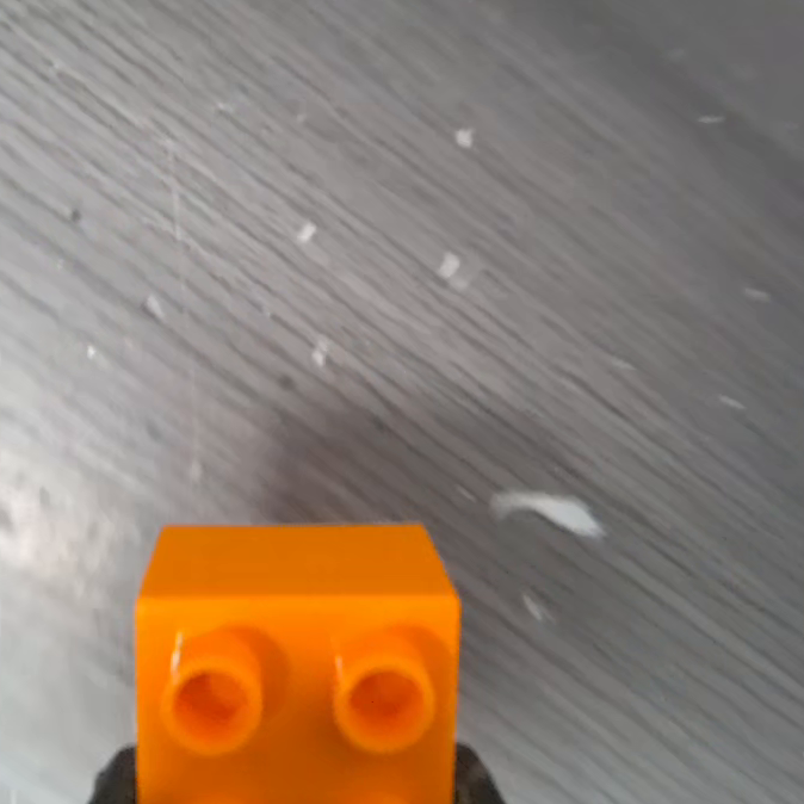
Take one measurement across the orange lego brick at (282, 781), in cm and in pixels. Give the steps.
Actual size ≈ 3.0 cm
Endpoints: (137, 781), (452, 781)
Size in pixels = 452 - 137 = 315 px
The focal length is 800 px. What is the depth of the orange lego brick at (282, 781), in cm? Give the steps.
Depth = focal length × actual size / size in pixels = 800 × 3.0 / 315 = 7.6 cm
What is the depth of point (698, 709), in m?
0.12
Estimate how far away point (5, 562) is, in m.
0.11
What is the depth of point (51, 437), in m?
0.11
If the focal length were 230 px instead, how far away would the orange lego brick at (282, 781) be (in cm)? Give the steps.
Depth = focal length × actual size / size in pixels = 230 × 3.0 / 315 = 2.2 cm
